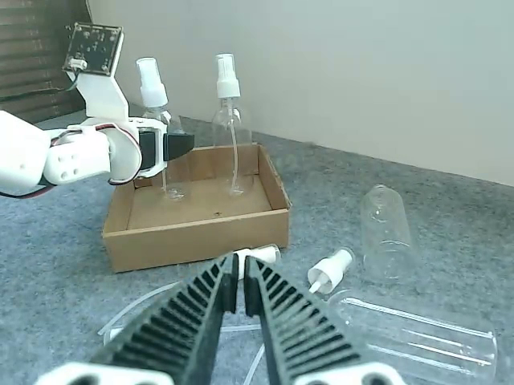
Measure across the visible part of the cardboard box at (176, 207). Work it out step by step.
Actual span ≈ 15.7 cm
Endpoints: (106, 219), (284, 190)
Apparent span = sqrt((284 - 106)^2 + (219 - 190)^2) = 180 px
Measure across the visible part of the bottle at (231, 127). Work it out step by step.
Actual span ≈ 14.7 cm
Endpoints: (227, 53), (235, 195)
Apparent span = sqrt((235 - 227)^2 + (195 - 53)^2) = 142 px
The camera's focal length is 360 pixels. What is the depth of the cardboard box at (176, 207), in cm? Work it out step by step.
Depth = focal length * actual span / apparent span = 360 * 15.7 / 180 = 31.4 cm
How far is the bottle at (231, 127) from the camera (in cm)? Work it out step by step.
Depth = focal length * actual span / apparent span = 360 * 14.7 / 142 = 37.3 cm
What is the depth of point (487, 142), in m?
0.39
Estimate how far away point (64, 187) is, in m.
0.43
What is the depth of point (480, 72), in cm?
36.9
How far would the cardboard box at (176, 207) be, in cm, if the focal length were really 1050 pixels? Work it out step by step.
Depth = focal length * actual span / apparent span = 1050 * 15.7 / 180 = 91.6 cm
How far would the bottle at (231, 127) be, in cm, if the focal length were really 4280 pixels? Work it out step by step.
Depth = focal length * actual span / apparent span = 4280 * 14.7 / 142 = 443.1 cm
